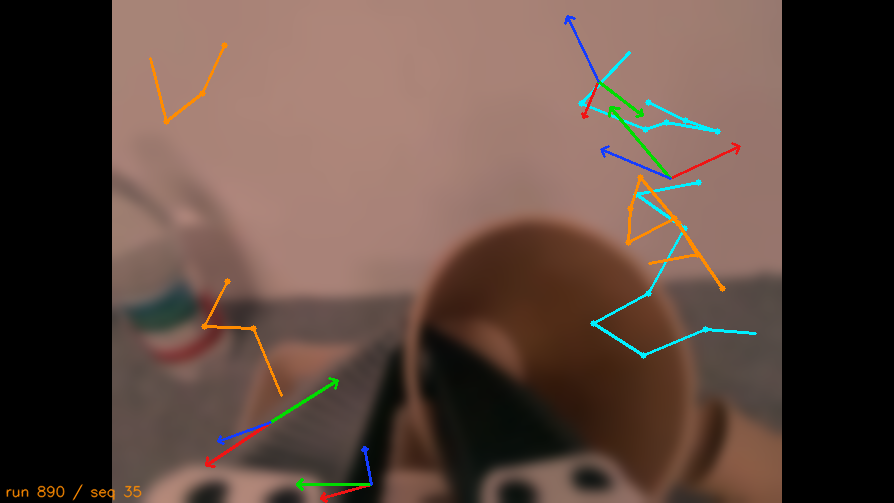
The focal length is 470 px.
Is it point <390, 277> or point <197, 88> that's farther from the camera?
point <390, 277>
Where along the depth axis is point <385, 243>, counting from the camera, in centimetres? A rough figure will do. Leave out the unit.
44
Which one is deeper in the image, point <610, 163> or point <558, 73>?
point <610, 163>
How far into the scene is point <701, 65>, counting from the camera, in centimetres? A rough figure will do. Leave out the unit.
33
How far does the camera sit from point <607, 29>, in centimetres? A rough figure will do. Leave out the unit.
31
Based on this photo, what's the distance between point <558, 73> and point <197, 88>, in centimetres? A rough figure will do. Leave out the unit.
25
